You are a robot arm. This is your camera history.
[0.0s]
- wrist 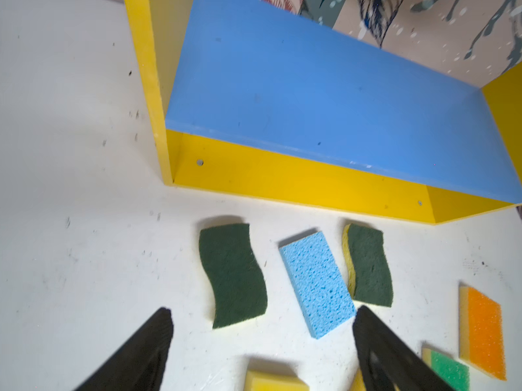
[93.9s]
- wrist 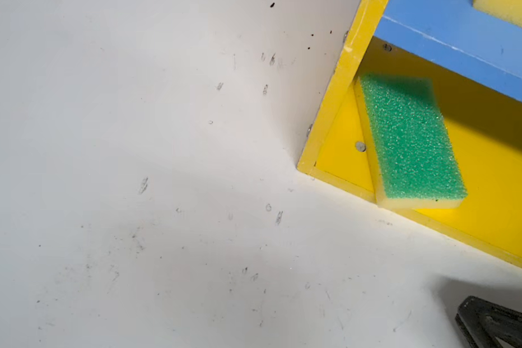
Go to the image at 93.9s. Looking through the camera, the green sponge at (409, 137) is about 0.303 meters away.
